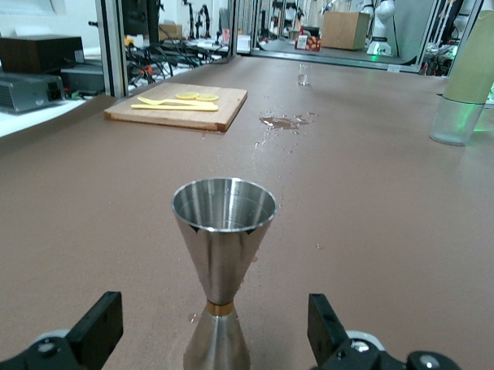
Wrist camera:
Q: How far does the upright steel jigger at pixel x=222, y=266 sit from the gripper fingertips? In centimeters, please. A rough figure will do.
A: Approx. 4 cm
